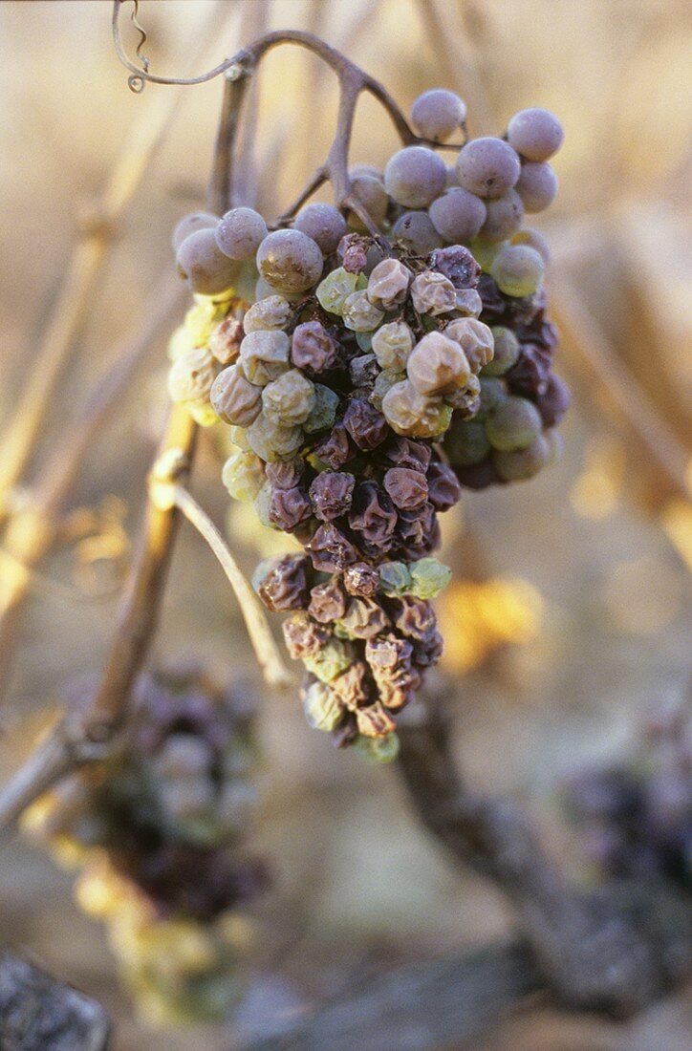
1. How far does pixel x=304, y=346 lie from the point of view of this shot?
Around 0.296 m
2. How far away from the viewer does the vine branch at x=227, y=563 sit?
Around 0.325 m
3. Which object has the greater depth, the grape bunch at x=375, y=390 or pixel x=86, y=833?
Pixel x=86, y=833
